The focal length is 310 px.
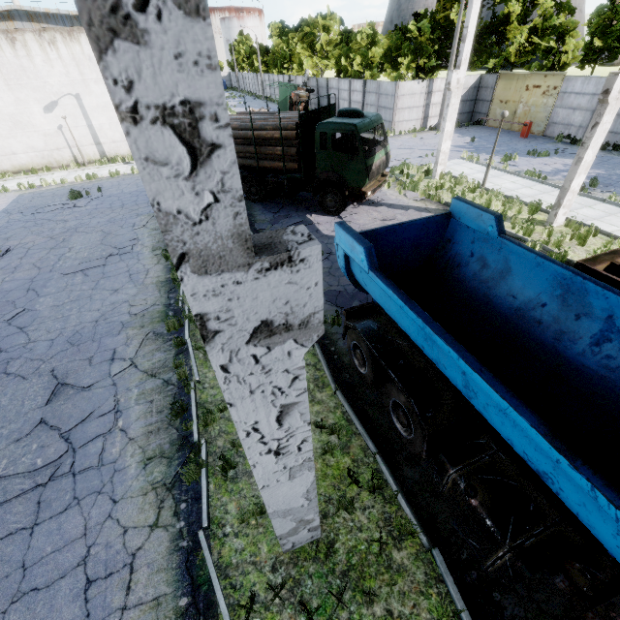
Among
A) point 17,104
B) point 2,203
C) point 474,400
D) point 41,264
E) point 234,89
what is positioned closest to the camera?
point 474,400

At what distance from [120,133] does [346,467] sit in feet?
96.3

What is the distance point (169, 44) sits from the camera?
103 centimetres

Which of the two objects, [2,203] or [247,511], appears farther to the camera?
[2,203]

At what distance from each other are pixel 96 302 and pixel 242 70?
87614 millimetres

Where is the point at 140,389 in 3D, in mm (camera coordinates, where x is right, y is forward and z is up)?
(-3858, 7074, -1824)

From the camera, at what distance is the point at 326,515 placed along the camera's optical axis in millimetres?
4945

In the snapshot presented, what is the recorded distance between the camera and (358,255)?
516 cm

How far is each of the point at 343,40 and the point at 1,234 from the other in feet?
122

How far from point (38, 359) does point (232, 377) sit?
884 centimetres

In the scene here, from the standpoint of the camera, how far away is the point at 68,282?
10.9m

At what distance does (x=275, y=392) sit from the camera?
2312 mm

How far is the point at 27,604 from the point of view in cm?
430

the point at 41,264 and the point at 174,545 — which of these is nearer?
the point at 174,545

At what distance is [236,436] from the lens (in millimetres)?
6074

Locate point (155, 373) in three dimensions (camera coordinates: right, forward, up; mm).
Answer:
(-3705, 7434, -1522)

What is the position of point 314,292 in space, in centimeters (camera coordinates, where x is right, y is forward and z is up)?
(3, 188, 11)

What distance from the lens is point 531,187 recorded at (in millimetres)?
15656

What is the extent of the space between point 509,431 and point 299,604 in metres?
3.31

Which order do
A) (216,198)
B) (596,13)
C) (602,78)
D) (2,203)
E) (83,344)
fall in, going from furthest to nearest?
(596,13) → (602,78) → (2,203) → (83,344) → (216,198)

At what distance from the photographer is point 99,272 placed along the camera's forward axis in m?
11.3

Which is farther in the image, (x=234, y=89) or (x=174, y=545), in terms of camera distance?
(x=234, y=89)

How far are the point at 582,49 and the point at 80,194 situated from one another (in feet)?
150
